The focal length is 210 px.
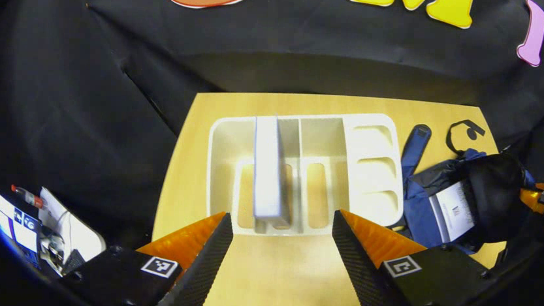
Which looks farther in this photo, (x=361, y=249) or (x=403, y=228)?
(x=403, y=228)

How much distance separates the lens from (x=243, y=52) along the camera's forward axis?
47.9 cm

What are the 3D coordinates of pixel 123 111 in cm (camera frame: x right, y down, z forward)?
(-55.1, -15.1, 60.4)

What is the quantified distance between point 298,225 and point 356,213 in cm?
18.1

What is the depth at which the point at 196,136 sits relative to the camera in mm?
583

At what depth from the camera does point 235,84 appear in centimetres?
61.8

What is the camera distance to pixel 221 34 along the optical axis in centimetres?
42.7

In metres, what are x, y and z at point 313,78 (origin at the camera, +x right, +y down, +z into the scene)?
(0.119, -0.241, 0.549)

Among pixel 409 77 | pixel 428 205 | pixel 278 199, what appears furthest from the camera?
pixel 409 77

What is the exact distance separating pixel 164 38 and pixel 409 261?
67.2cm

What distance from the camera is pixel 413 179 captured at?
1.353 ft

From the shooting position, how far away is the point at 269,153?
264mm

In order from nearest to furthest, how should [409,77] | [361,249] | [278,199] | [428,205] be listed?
[361,249] → [278,199] → [428,205] → [409,77]

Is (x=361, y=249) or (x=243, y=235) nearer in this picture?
(x=361, y=249)

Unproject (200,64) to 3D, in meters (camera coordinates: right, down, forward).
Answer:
(-0.220, -0.291, 0.536)

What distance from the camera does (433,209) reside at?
1.231 feet

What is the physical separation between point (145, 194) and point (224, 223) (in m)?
0.96

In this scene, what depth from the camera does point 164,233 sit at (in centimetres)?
44.9

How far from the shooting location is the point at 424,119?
532 mm

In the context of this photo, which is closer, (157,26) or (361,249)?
(361,249)

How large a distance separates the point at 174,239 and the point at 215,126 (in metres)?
0.30

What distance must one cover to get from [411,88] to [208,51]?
624 millimetres

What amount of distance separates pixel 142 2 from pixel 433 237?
1.00 metres
